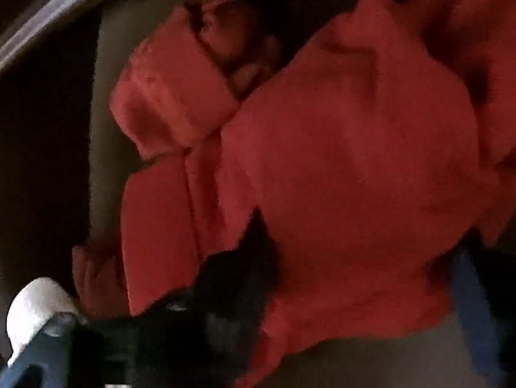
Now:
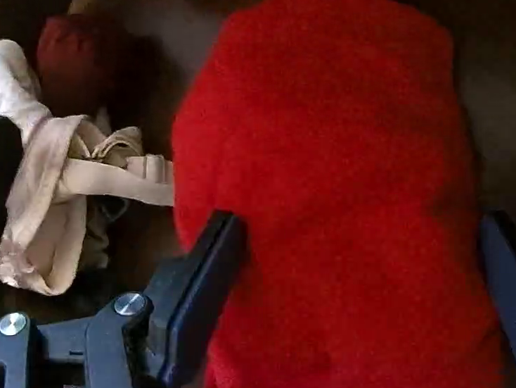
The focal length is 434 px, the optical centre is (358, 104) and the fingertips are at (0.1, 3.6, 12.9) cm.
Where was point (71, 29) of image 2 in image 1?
[102, 262]
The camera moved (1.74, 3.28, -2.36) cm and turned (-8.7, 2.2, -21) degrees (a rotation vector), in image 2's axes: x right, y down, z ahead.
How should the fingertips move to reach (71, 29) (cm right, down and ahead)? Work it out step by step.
In image 1: (102, 262)
Lens distortion: too large to triangulate
Depth by eye ≈ 16.6 cm
Right of the camera ≈ -13.2 cm
Down from the camera ≈ -3.5 cm
From the fingertips = (right, down, depth) - fingertips = (-13.2, -3.5, 16.6) - (0.1, 3.6, 12.9) = (-13.3, -7.1, 3.7) cm
Would the fingertips close on that exact spot? no
